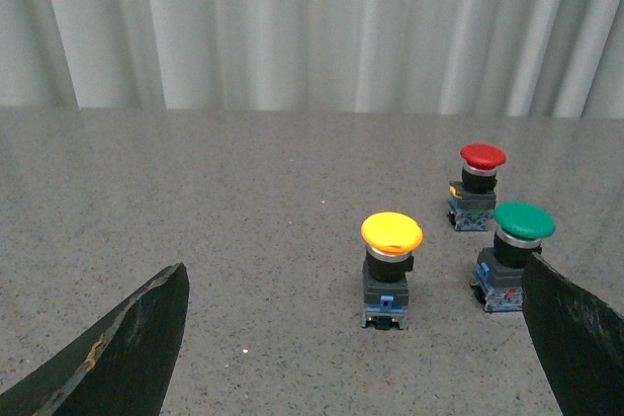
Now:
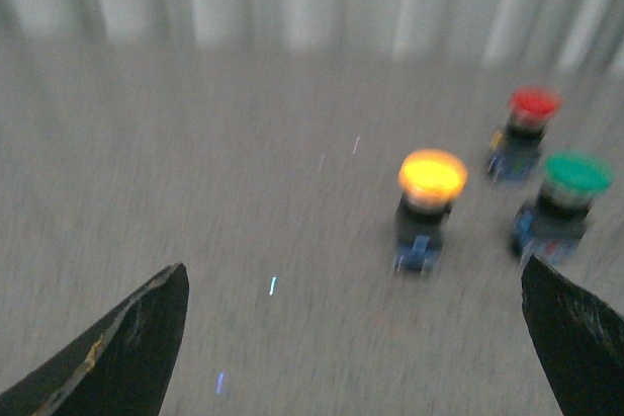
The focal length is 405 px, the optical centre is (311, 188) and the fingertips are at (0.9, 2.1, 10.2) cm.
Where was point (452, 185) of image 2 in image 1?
[409, 243]
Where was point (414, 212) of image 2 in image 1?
[377, 271]
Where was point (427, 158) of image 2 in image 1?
[384, 219]
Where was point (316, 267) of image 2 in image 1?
[287, 332]
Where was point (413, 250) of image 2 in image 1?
[379, 309]
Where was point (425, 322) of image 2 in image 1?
[397, 381]
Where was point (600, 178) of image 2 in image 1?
[546, 226]
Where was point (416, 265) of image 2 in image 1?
[384, 323]
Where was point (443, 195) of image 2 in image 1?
[402, 254]
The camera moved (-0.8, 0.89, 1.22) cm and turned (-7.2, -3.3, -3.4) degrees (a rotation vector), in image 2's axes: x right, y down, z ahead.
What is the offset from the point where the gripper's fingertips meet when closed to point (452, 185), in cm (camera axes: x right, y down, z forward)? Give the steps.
Match in image 1: (409, 243)
Lens distortion: small
Corrected for the turn = (409, 243) rotated by (7.2, 3.3, 3.4) degrees = (431, 199)
Disparity in x = 431 - 452 = -21 px
Pixels from centre = 431 - 311 = 120 px
Depth = (focal length * move right - pixels from centre * move ahead) / disparity = (405 * (-0.8) - 120 * 1.22) / (-21) = (-324 - 146.4) / (-21) = -470.4 / (-21) = 22.4 cm
Right of the camera = (x - centre x) * depth / focal length = (452 - 311) * 22.4 / 405 = 7.8 cm
Down from the camera = (y - centre y) * depth / focal length = (185 - 188) * 22.4 / 405 = -0.2 cm
From the fingertips = (right, down, depth) - fingertips = (7.8, -0.2, 22.4) - (0.9, 2.1, 10.2) = (6.9, -2.3, 12.2) cm
Would the fingertips close on that exact spot? no
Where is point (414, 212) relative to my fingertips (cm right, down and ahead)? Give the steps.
Match in image 1: (377, 271)
Lens distortion: small
Corrected for the turn = (377, 271) rotated by (7.2, 3.3, 3.4) degrees = (396, 224)
Disparity in x = 396 - 414 = -18 px
Pixels from centre = 396 - 311 = 85 px
Depth = (focal length * move right - pixels from centre * move ahead) / disparity = (405 * (-0.8) - 85 * 1.22) / (-18) = (-324 - 103.7) / (-18) = -427.7 / (-18) = 23.8 cm
Right of the camera = (x - centre x) * depth / focal length = (414 - 311) * 23.8 / 405 = 6.1 cm
Down from the camera = (y - centre y) * depth / focal length = (212 - 188) * 23.8 / 405 = 1.4 cm
From the fingertips = (right, down, depth) - fingertips = (6.1, 1.4, 23.8) - (0.9, 2.1, 10.2) = (5.2, -0.7, 13.6) cm
Would the fingertips close on that exact spot? no
